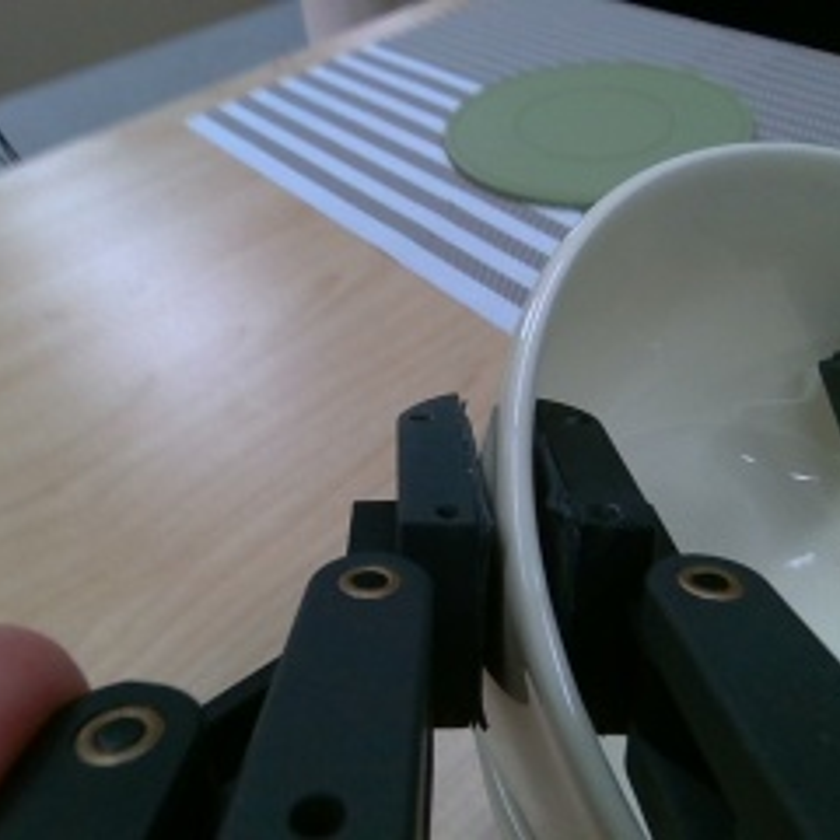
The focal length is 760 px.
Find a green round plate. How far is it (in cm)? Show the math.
Pixel: (596, 127)
Opposite edges: (445, 145), (753, 124)
Size in pixels = sqrt((753 - 445)**2 + (145 - 124)**2) = 309 px
True size ~ 15.9 cm
Depth = focal length * true size / size in pixels = 760 * 15.9 / 309 = 39.1 cm
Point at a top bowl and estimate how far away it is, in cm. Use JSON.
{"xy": [806, 264], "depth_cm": 13.7}
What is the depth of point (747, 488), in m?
0.163
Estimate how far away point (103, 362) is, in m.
0.318
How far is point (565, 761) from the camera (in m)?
0.068
